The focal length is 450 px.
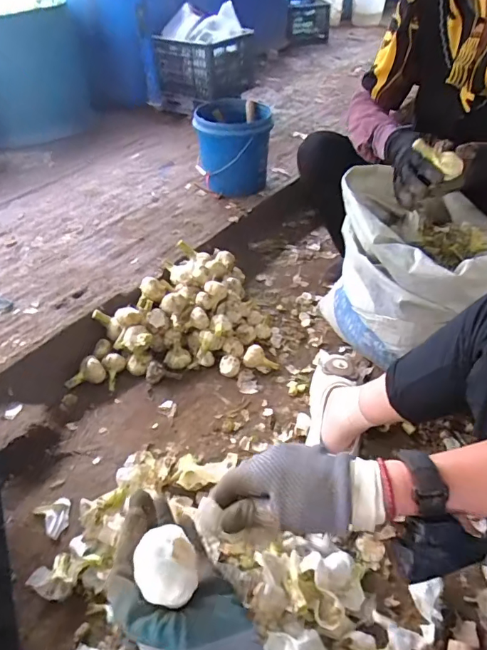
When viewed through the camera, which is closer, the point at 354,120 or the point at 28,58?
the point at 354,120

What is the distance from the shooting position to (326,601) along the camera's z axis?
0.634 meters

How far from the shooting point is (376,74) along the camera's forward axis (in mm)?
1008

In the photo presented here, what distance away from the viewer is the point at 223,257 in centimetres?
124.3

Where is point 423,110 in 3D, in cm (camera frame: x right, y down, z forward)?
(38.0, -45.2, 94.7)

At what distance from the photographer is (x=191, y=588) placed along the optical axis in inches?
13.07

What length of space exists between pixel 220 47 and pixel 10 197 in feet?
3.182

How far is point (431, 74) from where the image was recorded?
93.0 cm

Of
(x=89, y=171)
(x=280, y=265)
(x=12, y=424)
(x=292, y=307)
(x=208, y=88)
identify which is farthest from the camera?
(x=208, y=88)

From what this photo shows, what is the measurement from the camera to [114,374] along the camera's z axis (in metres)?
1.040

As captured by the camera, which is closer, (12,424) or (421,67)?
(12,424)

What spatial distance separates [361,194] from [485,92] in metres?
0.316

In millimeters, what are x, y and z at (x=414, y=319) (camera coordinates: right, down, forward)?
(291, -9, 765)

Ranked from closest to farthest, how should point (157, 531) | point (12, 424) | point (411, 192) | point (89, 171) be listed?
point (157, 531) → point (411, 192) → point (12, 424) → point (89, 171)

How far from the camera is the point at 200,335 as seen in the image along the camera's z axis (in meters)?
1.067

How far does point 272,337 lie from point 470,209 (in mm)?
525

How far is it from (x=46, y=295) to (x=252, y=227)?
66.5 cm

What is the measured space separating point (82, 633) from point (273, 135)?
1708 mm

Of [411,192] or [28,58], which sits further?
[28,58]

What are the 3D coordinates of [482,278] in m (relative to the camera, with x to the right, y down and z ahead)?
(0.365, -0.071, 0.685)

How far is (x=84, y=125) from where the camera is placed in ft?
6.247

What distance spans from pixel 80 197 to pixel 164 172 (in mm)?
317

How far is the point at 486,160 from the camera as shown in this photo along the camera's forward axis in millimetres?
831
